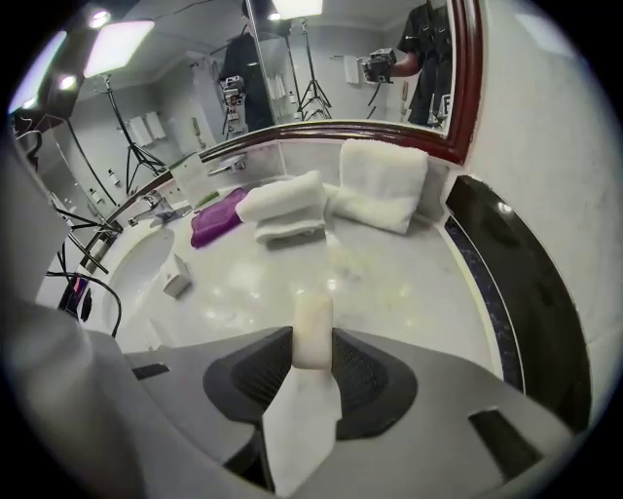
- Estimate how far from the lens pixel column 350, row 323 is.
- Approximately 5.3 in
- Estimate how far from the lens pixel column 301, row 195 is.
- Approximately 7.3 in
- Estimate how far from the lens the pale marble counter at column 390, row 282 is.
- Approximately 6.1 in
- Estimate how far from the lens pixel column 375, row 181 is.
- Approximately 7.3 in
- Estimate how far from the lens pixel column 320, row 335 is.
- Approximately 4.1 in
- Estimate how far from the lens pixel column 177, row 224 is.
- Approximately 13.3 in
